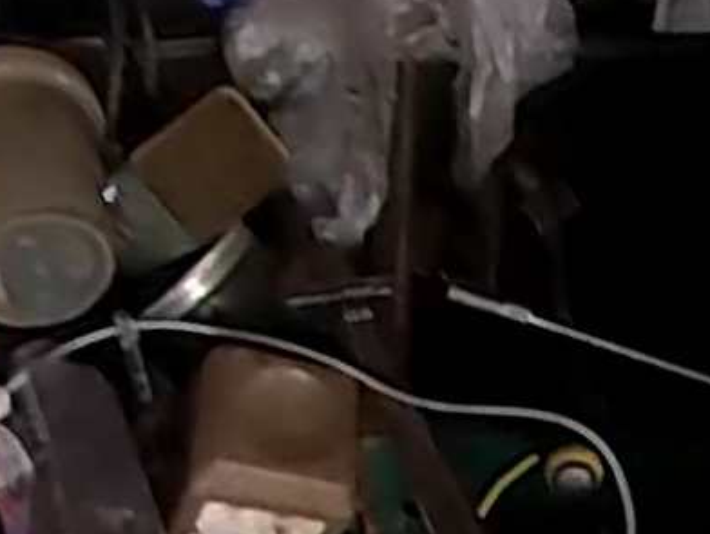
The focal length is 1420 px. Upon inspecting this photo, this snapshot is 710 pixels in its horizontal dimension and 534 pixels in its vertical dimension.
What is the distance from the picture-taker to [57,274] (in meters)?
0.711

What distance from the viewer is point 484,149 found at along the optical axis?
877mm

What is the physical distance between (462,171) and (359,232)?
0.123 meters

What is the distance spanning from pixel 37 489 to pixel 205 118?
23.1 centimetres

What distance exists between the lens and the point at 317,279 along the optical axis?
76.8 centimetres

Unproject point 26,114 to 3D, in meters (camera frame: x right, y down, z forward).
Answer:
(-0.165, -0.077, 0.739)

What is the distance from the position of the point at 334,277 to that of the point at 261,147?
3.75 inches

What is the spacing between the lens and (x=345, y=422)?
0.708 meters

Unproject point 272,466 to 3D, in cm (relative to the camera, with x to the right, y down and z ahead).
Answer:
(-3.8, 9.2, 67.9)

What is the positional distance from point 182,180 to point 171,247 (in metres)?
0.044

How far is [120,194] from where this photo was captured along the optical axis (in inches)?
31.04

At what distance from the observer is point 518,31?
828 mm

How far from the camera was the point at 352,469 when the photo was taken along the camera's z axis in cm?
69.5

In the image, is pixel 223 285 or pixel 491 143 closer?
pixel 223 285

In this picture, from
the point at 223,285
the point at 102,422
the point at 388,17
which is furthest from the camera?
the point at 388,17

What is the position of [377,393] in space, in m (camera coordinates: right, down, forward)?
(0.012, 0.063, 0.713)

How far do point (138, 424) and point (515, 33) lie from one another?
0.312 metres

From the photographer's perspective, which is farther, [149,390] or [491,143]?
[491,143]

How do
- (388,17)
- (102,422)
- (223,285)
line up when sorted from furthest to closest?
(388,17)
(223,285)
(102,422)

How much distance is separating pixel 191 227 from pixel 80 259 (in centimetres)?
11.4

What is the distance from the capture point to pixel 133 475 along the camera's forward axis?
2.215ft

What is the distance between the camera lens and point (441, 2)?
87.5 cm
